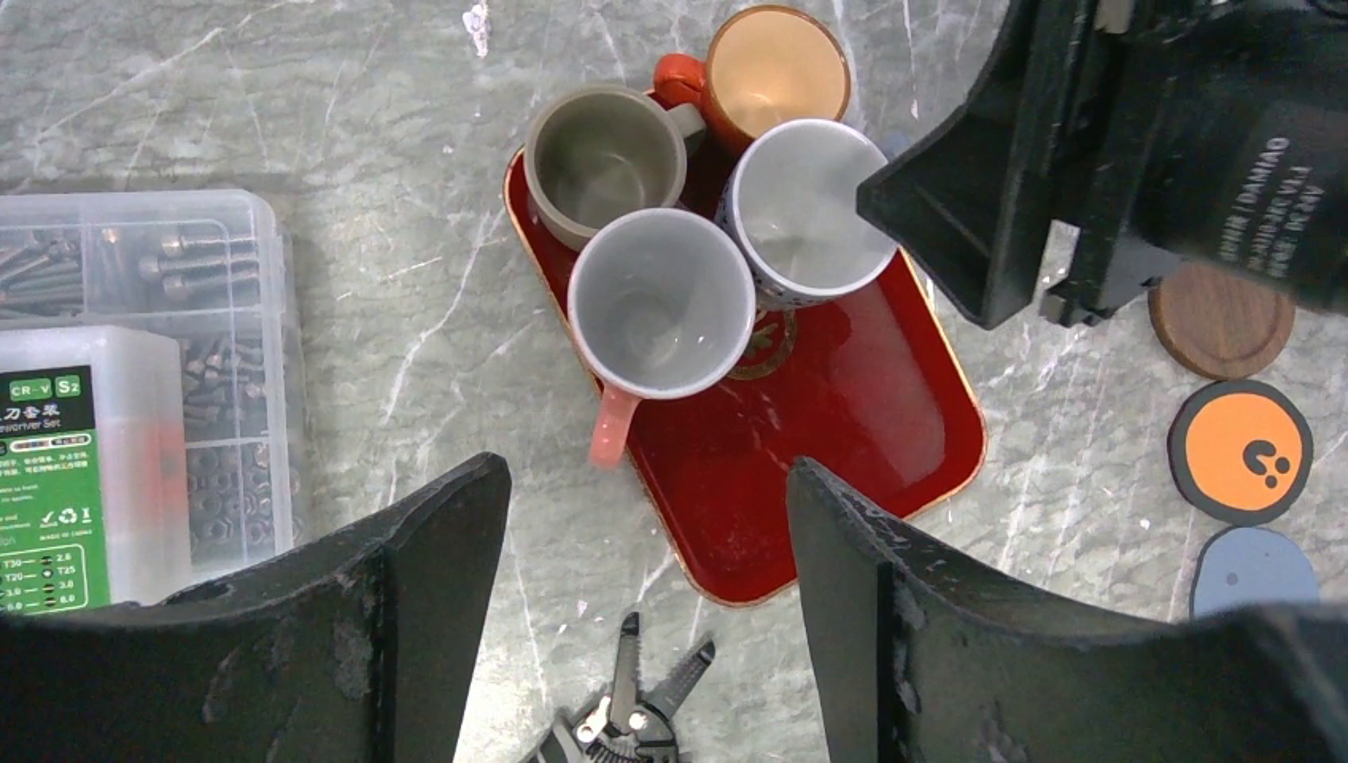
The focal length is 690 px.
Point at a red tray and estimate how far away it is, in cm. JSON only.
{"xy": [844, 393], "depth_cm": 35.0}
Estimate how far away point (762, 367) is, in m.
0.344
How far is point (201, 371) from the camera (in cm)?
26.9
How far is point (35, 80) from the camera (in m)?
0.303
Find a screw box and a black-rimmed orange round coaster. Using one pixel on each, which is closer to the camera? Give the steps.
Screw box: pixel (166, 263), depth ≈ 26.8 cm
Black-rimmed orange round coaster: pixel (1242, 449), depth ≈ 38.4 cm
Depths: 26.8 < 38.4
Closer: screw box
